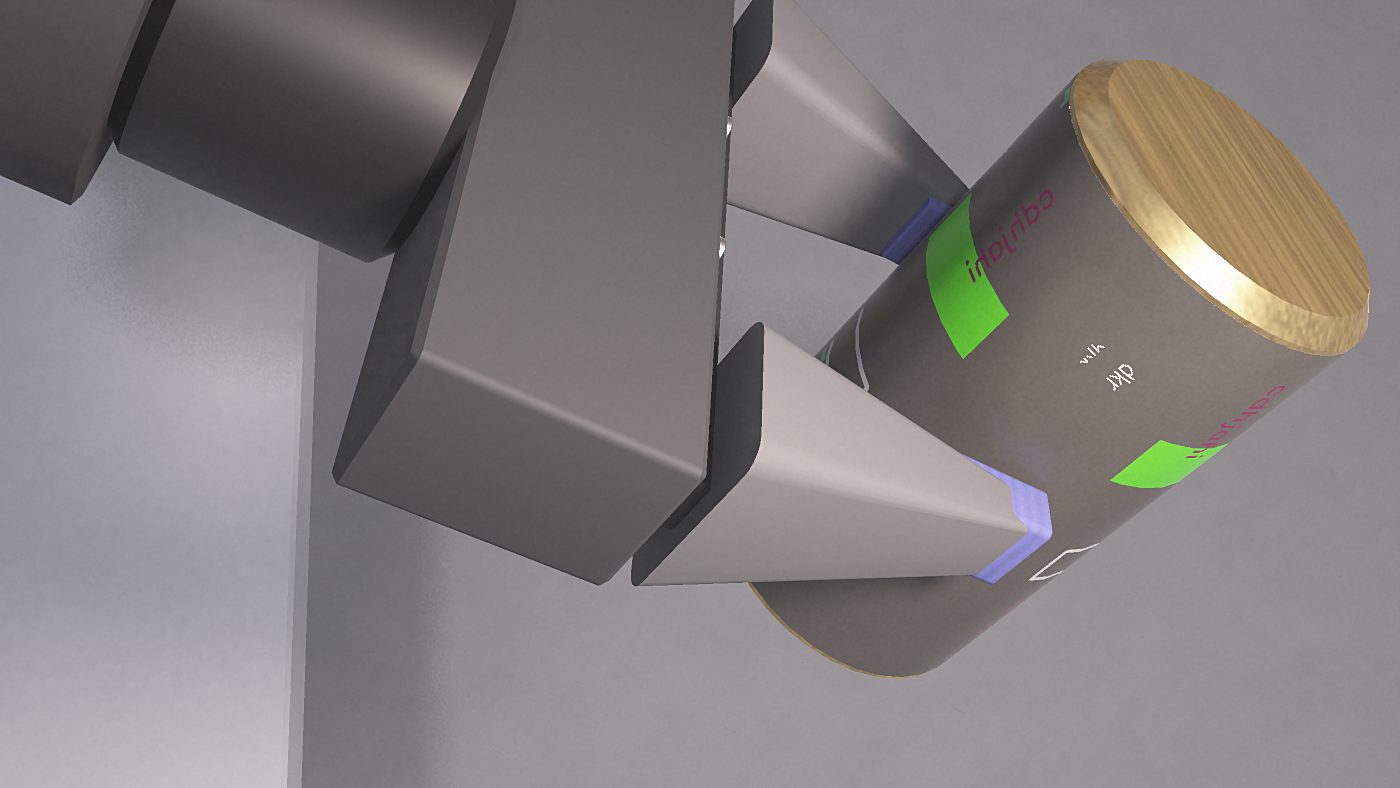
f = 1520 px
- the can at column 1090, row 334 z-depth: 24.9 centimeters.
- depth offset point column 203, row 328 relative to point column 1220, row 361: 43.0 centimeters.
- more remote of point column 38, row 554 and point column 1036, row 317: Point column 38, row 554.
